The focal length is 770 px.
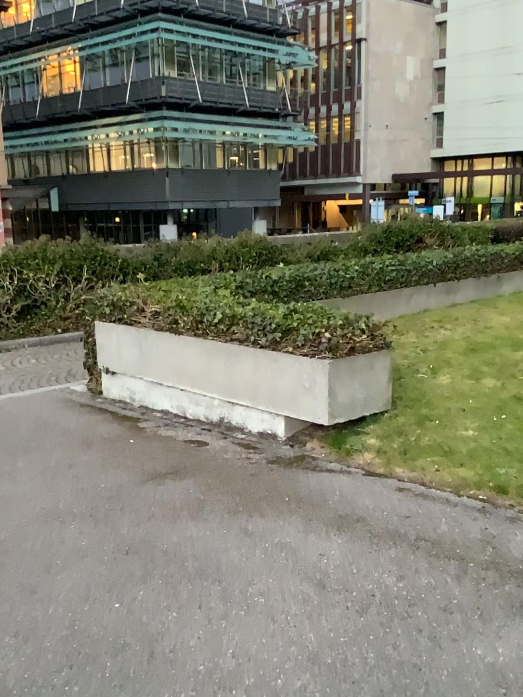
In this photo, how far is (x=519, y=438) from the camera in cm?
452

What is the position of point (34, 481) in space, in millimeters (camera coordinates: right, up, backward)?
(-1310, -772, -4368)

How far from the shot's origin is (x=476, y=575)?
9.96ft

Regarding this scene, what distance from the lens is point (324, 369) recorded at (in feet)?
16.3

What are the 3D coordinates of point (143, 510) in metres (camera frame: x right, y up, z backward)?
(-0.60, -0.83, -3.86)

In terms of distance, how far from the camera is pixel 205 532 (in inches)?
140

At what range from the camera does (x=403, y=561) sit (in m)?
3.18

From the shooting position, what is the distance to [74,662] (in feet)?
8.23

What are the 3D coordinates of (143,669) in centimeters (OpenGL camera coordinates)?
(-38, -105, -246)

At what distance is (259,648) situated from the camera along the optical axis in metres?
2.57

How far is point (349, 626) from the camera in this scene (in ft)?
8.84

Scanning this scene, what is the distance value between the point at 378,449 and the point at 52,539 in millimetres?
2038

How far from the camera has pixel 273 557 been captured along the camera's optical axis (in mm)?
3266
